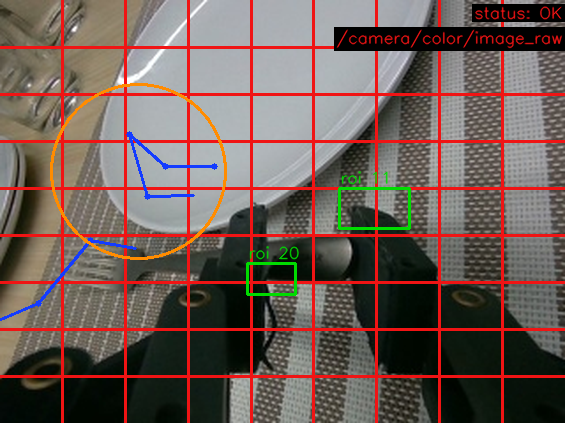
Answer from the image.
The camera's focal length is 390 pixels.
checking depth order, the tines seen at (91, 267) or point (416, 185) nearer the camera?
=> point (416, 185)
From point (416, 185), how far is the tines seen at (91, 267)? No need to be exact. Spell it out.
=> nineteen centimetres
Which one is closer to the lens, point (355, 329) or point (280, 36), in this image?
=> point (355, 329)
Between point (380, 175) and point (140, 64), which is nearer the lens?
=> point (380, 175)
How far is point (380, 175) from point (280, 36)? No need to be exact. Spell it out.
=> ten centimetres
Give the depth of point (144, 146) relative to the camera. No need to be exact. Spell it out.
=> twenty-two centimetres
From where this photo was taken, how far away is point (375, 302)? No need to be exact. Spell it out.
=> eight centimetres
